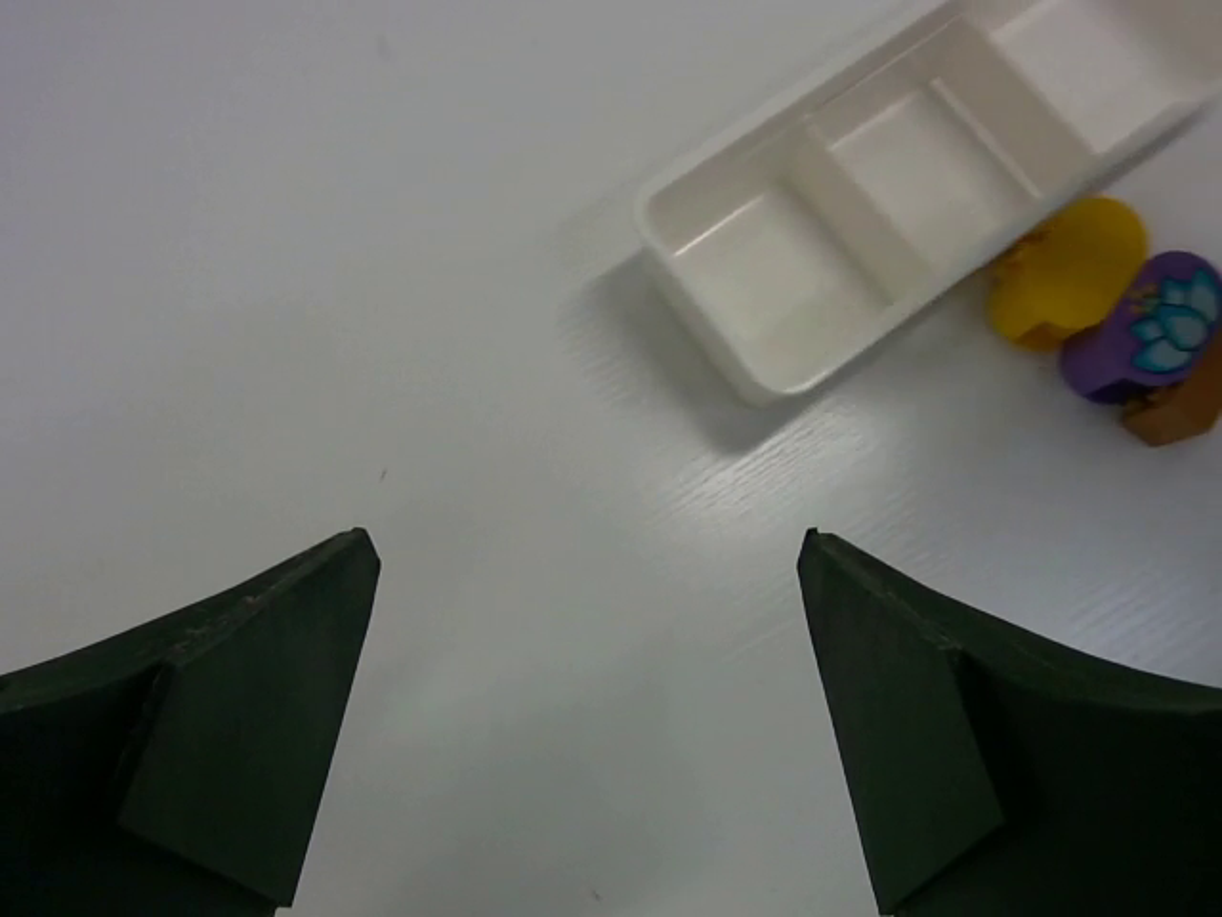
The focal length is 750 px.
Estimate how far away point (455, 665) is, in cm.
30.2
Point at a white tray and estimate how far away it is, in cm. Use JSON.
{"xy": [804, 234], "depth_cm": 33.4}
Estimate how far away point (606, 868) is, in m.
0.288
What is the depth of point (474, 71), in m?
0.354
